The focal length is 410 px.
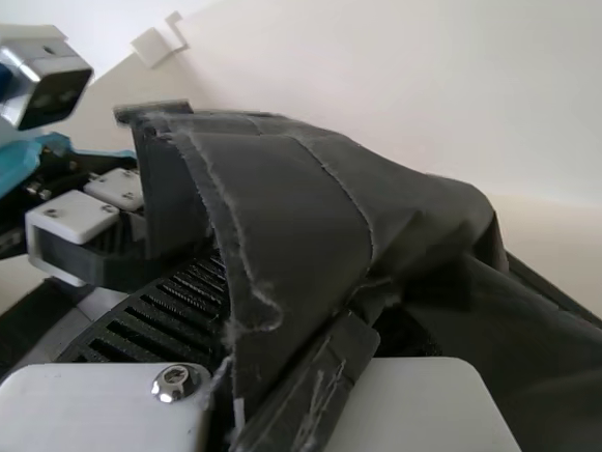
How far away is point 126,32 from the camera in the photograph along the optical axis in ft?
2.945

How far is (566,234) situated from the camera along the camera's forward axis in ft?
1.709

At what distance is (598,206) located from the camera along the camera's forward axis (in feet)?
1.705

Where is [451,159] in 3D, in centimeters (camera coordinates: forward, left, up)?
(62.0, -22.8, 10.1)

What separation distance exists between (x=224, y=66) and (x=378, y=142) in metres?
0.355

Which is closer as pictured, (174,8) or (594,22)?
(594,22)

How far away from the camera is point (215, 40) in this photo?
763mm

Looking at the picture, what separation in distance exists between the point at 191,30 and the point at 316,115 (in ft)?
0.981

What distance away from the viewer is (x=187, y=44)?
0.824 m

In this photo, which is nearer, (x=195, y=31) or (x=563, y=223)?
(x=563, y=223)

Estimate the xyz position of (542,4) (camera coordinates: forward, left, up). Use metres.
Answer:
(0.396, -0.234, 0.215)

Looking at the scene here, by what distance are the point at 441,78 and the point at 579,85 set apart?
0.505ft

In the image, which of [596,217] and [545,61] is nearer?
[545,61]

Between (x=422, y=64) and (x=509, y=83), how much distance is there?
0.363 ft

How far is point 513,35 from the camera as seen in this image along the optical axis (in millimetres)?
433

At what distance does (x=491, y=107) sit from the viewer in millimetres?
513

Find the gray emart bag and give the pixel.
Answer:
[294, 197]

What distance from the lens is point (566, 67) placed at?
424 mm
